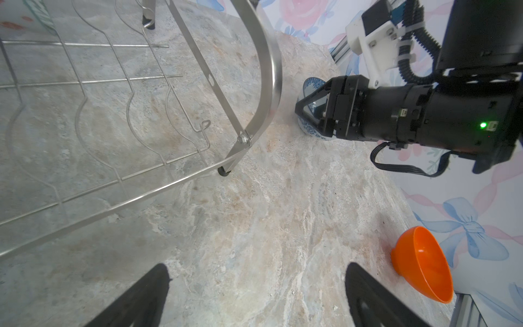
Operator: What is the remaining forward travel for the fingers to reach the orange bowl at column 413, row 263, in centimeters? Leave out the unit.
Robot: 13.7
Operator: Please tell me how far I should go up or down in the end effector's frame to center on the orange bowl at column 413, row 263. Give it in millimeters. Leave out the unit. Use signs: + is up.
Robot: -177
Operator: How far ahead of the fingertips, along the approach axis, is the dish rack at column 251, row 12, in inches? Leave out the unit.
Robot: 3.7
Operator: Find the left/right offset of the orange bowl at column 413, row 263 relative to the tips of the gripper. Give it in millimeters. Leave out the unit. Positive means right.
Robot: 257
